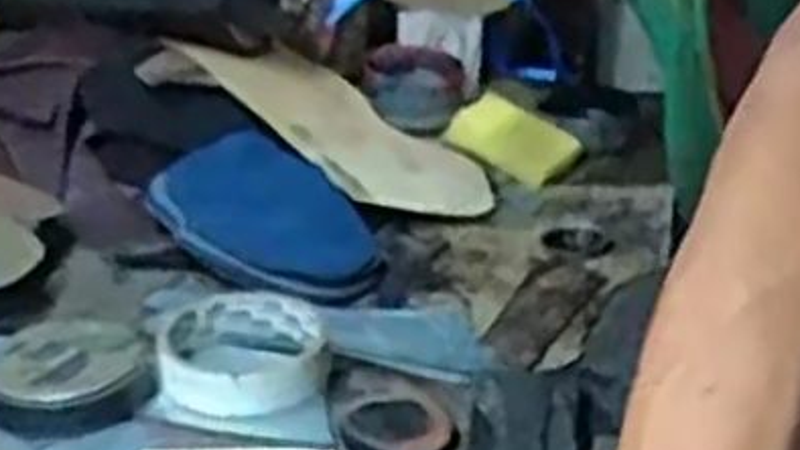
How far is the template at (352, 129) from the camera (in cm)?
101.5
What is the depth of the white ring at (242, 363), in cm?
75.3
